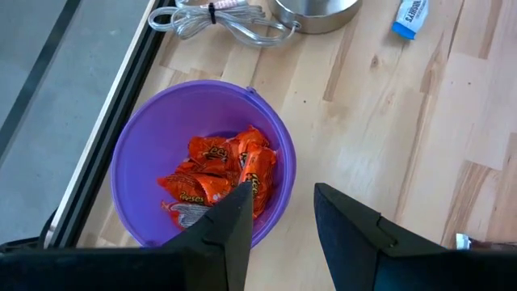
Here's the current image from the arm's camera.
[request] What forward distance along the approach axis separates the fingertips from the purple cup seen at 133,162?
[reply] 11.4 centimeters
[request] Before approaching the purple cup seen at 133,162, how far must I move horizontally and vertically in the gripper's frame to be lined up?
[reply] 12.2 centimeters to the left, then 3.5 centimeters down
